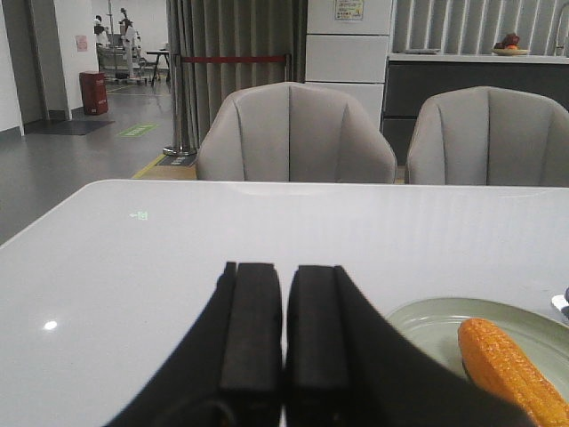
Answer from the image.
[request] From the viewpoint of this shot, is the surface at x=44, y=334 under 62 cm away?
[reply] yes
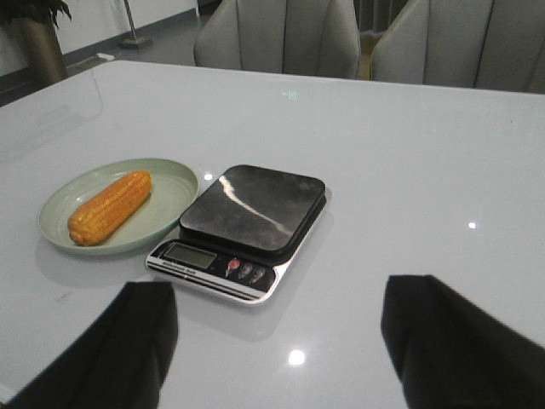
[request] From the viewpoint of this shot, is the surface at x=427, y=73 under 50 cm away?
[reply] no
